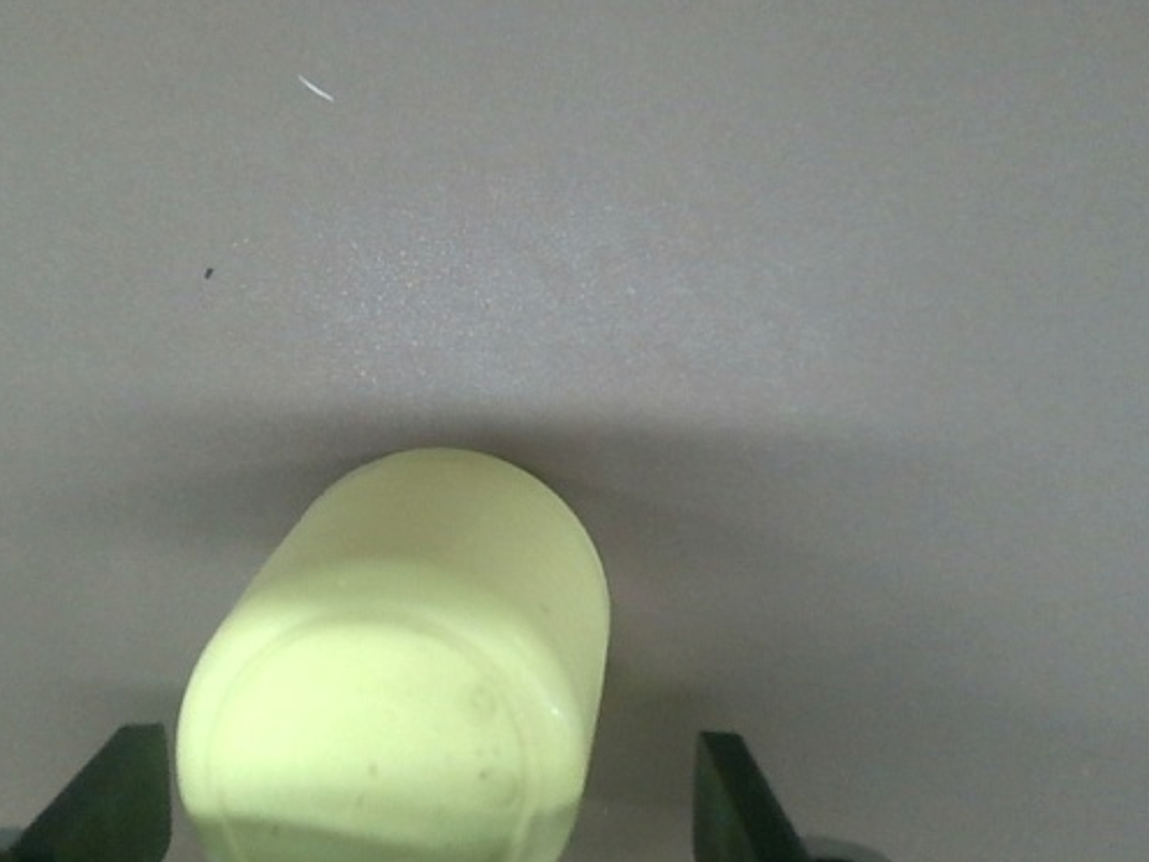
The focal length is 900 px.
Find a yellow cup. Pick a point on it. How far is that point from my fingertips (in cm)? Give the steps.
Where the fingertips would meet: at (440, 754), depth ≈ 16.4 cm
Yellow cup: at (388, 719), depth ≈ 11.5 cm
Ahead = object depth - fingertip depth = 11.5 - 16.4 = -4.9 cm
Right of the fingertips ≈ -0.4 cm
Down from the fingertips ≈ -2.2 cm
Straight-line distance = √(ahead² + right² + down²) = √((-4.9)² + (-0.4)² + (-2.2)²) = 5.4 cm
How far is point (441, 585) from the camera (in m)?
0.116
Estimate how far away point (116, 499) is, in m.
0.203
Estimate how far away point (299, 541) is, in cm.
14.3
